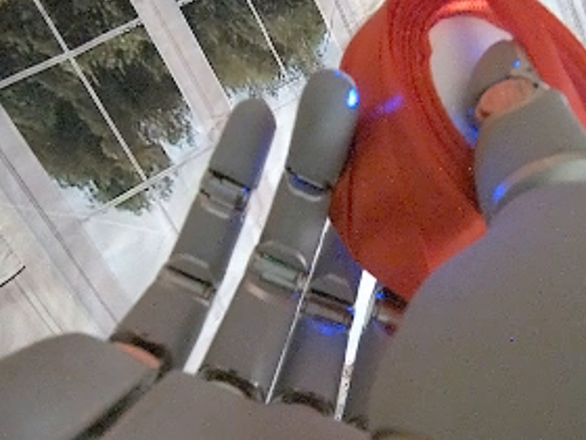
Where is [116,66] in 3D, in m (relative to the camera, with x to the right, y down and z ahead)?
(-0.174, -0.138, 0.519)

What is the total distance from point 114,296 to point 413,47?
1.523 ft

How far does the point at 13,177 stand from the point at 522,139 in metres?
0.503

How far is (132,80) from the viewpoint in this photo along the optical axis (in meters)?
0.522

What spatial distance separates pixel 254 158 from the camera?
0.135 m

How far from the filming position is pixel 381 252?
0.120m

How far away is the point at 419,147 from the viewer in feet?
0.343

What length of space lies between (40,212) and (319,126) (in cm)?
45.1

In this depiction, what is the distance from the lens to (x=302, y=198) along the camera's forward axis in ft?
0.395

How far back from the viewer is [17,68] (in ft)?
1.616

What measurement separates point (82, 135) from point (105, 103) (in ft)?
0.122

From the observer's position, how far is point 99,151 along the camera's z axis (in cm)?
51.0

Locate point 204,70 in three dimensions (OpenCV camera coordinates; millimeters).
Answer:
(-92, -144, 544)

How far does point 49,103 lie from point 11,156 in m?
0.058

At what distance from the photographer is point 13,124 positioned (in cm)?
48.8

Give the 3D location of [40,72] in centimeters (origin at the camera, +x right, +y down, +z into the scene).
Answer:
(-23.6, -12.5, 49.8)

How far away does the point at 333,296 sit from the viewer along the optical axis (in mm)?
133
